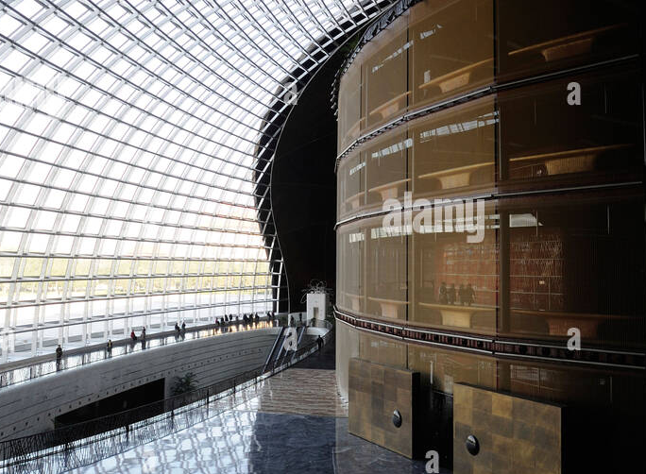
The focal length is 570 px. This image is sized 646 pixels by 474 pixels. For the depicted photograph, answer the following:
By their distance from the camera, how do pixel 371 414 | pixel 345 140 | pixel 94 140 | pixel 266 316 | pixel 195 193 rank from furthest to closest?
pixel 266 316
pixel 195 193
pixel 94 140
pixel 345 140
pixel 371 414

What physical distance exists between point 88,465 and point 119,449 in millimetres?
1206

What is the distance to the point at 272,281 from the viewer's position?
65.6 metres

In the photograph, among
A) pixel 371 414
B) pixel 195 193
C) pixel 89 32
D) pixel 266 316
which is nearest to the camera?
pixel 371 414

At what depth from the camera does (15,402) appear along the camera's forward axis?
31.0 meters

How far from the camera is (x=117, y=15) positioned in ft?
108

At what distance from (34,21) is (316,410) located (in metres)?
22.6

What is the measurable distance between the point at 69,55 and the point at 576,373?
31423mm

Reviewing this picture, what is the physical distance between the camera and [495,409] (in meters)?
11.4

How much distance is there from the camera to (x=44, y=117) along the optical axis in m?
35.5

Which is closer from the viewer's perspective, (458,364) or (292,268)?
(458,364)

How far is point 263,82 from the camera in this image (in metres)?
48.1

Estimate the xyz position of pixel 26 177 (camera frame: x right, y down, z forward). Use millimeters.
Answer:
(-16438, -3250, 36886)

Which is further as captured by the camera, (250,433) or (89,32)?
(89,32)

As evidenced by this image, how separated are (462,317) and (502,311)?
4.33 ft

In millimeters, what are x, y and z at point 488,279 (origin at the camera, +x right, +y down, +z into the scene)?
(3759, 959, 12428)

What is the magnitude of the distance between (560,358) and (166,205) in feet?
141

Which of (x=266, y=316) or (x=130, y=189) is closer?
(x=130, y=189)

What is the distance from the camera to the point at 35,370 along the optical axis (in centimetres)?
3435

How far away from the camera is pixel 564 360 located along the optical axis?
10.7 meters

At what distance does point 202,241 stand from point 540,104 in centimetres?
4745

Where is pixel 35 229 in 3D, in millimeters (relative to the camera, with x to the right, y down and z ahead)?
(-17115, -295, 39281)

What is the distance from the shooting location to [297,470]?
13501 mm
